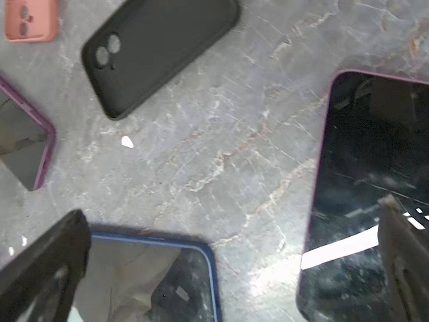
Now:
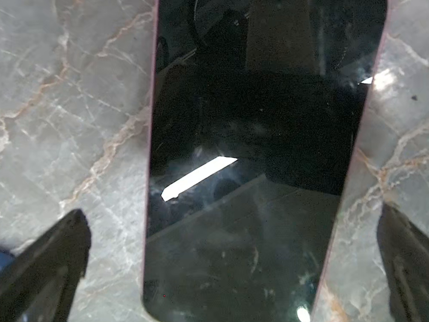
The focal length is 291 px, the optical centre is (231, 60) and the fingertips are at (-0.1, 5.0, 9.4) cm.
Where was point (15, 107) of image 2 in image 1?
[231, 149]
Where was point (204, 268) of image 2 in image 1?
[346, 281]
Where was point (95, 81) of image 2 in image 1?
[280, 139]
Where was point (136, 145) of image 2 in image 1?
[301, 183]
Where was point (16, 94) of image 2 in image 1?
[233, 141]
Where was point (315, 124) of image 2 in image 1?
out of view
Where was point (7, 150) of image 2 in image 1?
[221, 175]
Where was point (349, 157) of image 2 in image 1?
out of view
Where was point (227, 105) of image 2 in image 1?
[367, 164]
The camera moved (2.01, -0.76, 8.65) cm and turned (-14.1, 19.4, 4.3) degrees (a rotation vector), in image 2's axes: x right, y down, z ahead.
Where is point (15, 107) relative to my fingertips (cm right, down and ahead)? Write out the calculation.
Same point in image 1: (231, 149)
Lens distortion: small
Corrected for the turn = (231, 149) rotated by (14.1, -19.4, -4.3) degrees = (135, 80)
Shift in x = 135 - 15 = 120 px
Pixels from centre = 135 - 231 = -96 px
Depth = (focal length × move right - pixels from centre × move ahead) / shift = (291 × 2.01 - (-96) × 8.65) / 120 = (584.91 - (-830.4)) / 120 = 1415.31 / 120 = 11.8 cm
Right of the camera = (x - centre x) × depth / focal length = (15 - 231) × 11.8 / 291 = -8.8 cm
Down from the camera = (y - centre y) × depth / focal length = (107 - 60) × 11.8 / 291 = 1.9 cm
Offset = (right, down, depth) - fingertips = (-8.8, 1.9, 11.8) - (-0.1, 5.0, 9.4) = (-8.7, -3.1, 2.4) cm
If I closed now, would that point be between the fingertips? no
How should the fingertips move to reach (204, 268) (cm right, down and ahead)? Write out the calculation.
Same point in image 1: (346, 281)
Lens distortion: small
Corrected for the turn = (346, 281) rotated by (14.1, -19.4, -4.3) degrees = (245, 170)
Shift in y = 170 - 268 = -98 px
Pixels from centre = 170 - 60 = 110 px
Depth = (focal length × move down - pixels from centre × move ahead) / shift = (291 × (-0.76) - 110 × 8.65) / (-98) = (-221.16 - 951.5) / (-98) = -1172.66 / (-98) = 12.0 cm
Right of the camera ≈ -1.1 cm
Down from the camera ≈ 8.1 cm
Offset = (right, down, depth) - fingertips = (-1.1, 8.1, 12.0) - (-0.1, 5.0, 9.4) = (-1.0, 3.1, 2.6) cm
If I closed now, would that point be between the fingertips? no
